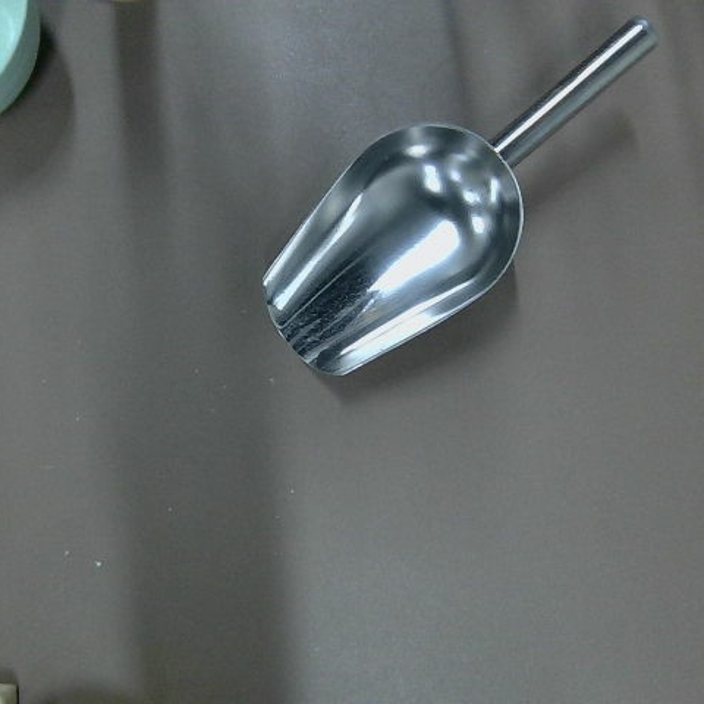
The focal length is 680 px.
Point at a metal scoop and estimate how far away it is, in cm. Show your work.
Location: (412, 235)
Opposite edges: (415, 127), (518, 237)
Size in pixels = sqrt((518 - 415)**2 + (237 - 127)**2) = 151 px
True size ~ 7.7 cm
Depth = focal length * true size / size in pixels = 680 * 7.7 / 151 = 34.7 cm
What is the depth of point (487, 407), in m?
0.373
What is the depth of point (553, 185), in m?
0.379
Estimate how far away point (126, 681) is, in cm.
37.7
